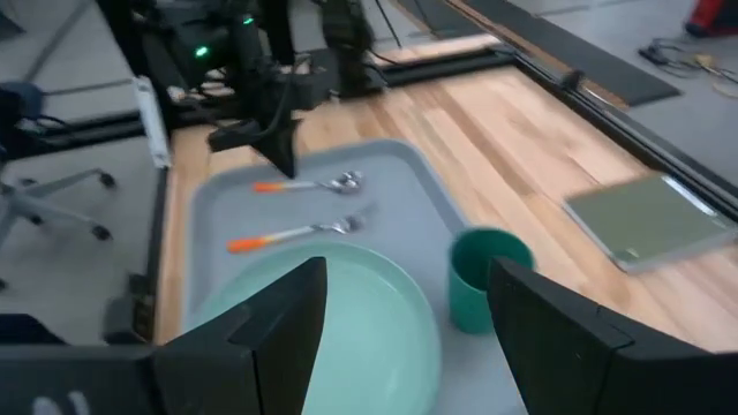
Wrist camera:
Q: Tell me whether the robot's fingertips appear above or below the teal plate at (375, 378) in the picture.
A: above
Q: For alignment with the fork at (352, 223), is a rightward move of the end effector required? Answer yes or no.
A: no
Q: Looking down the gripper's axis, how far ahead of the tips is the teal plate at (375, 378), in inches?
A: 7.6 inches
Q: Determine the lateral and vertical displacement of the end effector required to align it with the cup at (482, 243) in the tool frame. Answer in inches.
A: 4.0 inches to the right; 4.3 inches down
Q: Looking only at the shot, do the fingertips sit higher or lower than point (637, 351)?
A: higher
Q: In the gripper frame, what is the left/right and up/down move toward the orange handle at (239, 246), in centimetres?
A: 19.5 centimetres to the left; 16.9 centimetres down
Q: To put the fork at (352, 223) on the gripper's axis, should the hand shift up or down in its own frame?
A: down
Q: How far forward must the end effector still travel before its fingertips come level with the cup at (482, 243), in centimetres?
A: 24.4 centimetres
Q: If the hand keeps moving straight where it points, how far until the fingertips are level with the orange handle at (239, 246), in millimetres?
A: 357 millimetres
